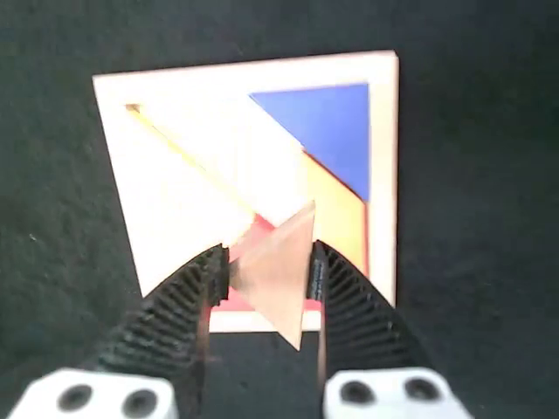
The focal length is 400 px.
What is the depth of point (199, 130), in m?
0.173
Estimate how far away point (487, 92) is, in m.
0.157
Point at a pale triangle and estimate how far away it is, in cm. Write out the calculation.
Location: (280, 274)
Edges: (231, 266), (307, 276)
Span in pixels = sqrt((307 - 231)**2 + (276 - 266)**2) = 77 px
Actual span ~ 2.6 cm
Depth = focal length * actual span / span in pixels = 400 * 2.6 / 77 = 13.5 cm
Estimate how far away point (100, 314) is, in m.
0.215
